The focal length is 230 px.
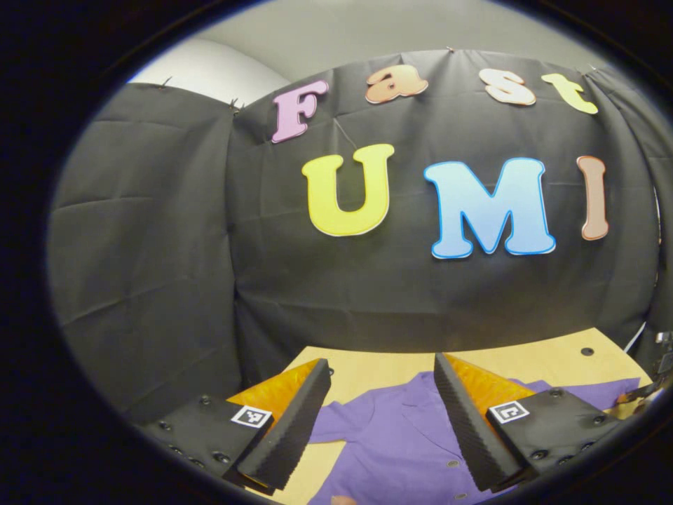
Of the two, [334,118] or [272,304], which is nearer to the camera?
[334,118]

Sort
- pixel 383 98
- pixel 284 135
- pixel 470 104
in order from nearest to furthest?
1. pixel 470 104
2. pixel 383 98
3. pixel 284 135

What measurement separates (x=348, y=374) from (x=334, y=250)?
488mm

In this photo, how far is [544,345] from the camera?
1.515 ft

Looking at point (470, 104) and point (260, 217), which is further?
point (260, 217)

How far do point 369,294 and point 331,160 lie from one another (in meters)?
0.58

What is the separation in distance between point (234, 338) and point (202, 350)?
0.766 feet

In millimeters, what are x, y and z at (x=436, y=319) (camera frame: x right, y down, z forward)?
(322, 253, 654)

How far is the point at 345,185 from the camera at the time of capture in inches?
30.77

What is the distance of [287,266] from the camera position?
89.9cm

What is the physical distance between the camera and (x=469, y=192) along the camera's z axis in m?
0.57

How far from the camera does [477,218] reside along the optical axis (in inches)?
22.17

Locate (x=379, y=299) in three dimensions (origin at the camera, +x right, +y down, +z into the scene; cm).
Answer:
(14.3, 17.9, 73.2)

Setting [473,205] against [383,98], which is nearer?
[473,205]

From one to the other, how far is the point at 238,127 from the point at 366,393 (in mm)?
1561

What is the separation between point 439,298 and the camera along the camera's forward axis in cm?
64.3

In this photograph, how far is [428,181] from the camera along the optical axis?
0.63 m

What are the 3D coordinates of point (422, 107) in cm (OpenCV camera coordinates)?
(27.8, -60.9, 61.4)

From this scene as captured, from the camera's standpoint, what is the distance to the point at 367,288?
0.75 meters

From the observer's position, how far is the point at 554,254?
45.1cm

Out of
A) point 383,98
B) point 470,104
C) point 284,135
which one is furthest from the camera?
point 284,135

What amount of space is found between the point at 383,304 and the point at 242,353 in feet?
2.91

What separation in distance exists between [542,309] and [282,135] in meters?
1.35
